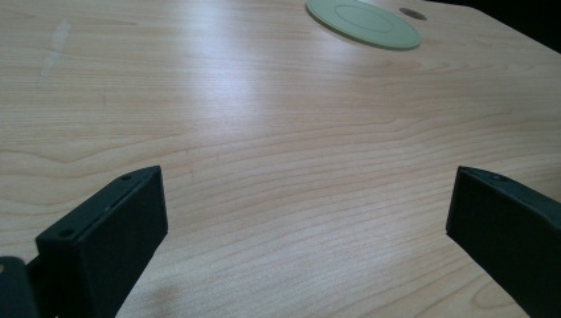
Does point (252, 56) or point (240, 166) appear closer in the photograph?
point (240, 166)

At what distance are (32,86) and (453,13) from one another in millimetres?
637

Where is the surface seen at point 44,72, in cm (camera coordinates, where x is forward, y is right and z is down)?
(18.1, -15.0, -5.5)

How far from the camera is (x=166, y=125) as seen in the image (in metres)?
0.17

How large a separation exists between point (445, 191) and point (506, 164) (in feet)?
0.27

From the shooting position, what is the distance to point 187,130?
174 millimetres

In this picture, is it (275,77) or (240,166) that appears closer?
(240,166)

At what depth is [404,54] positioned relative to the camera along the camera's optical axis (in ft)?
1.11

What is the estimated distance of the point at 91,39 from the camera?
0.714 feet

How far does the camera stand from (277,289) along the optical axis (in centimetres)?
12.2

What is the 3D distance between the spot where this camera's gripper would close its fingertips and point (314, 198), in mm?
49

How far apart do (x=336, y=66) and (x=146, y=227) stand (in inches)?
9.49

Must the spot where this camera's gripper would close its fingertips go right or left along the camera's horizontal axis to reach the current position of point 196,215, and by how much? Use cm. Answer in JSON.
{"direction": "left", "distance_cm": 5.0}

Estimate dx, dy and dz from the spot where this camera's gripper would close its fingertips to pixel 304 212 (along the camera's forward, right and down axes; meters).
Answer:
(0.039, 0.003, 0.021)

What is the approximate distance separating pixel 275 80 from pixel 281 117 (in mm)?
48

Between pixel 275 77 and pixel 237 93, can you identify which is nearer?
pixel 237 93

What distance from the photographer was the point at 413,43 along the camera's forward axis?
0.36 metres

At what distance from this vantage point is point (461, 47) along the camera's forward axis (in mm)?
407

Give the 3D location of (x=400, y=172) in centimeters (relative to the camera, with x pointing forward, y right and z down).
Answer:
(19.1, 7.9, 0.9)

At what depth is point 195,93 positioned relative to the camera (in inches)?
7.87

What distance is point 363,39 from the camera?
33.1 cm

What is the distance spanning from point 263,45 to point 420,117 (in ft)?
0.51

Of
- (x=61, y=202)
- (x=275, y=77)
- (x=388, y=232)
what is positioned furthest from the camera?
(x=275, y=77)

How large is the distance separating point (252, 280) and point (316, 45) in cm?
25.0

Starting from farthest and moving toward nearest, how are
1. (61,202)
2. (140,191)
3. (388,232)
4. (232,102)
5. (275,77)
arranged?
(275,77)
(232,102)
(388,232)
(61,202)
(140,191)

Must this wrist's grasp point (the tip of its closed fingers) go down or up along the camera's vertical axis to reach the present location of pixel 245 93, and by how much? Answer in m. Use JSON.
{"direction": "up", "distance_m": 0.056}

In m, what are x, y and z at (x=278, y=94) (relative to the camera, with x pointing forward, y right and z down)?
(0.221, -0.002, -0.050)
